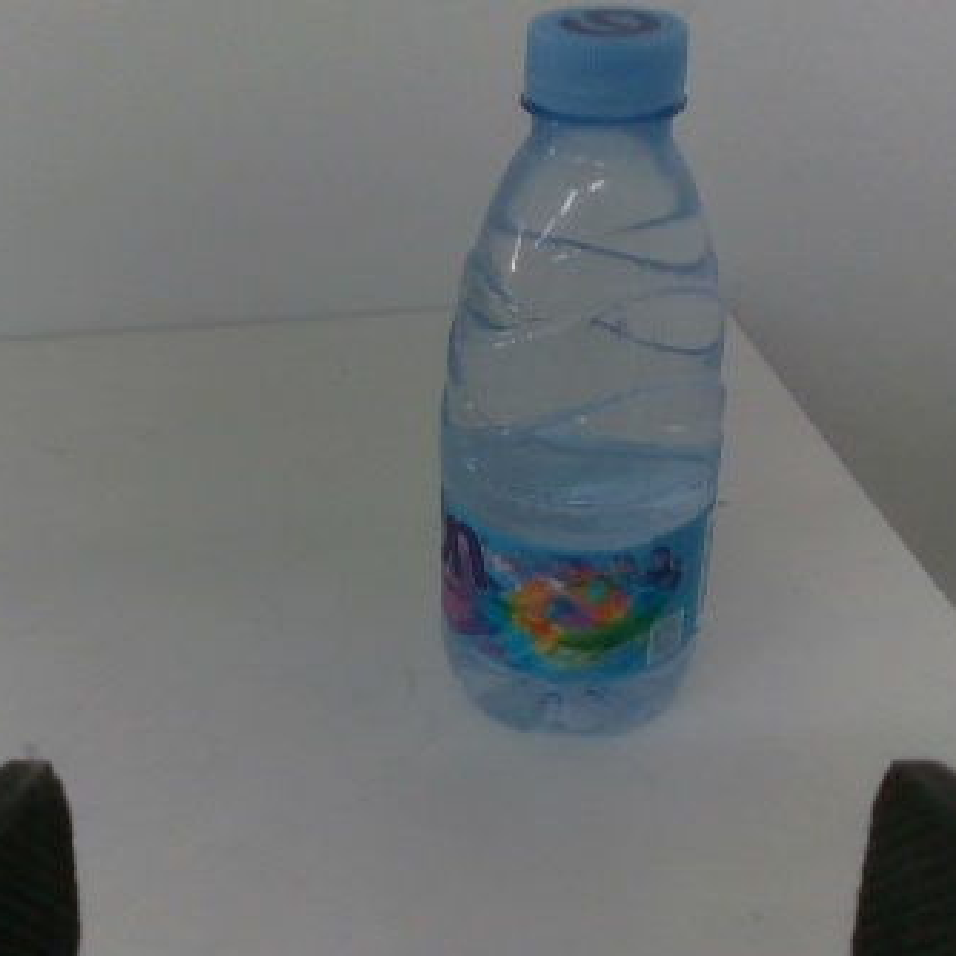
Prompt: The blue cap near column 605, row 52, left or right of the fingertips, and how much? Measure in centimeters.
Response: 3.0 centimeters right

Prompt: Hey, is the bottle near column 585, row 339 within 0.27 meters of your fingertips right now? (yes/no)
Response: Yes

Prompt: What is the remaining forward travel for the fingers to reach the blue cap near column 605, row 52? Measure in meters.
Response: 0.146 meters

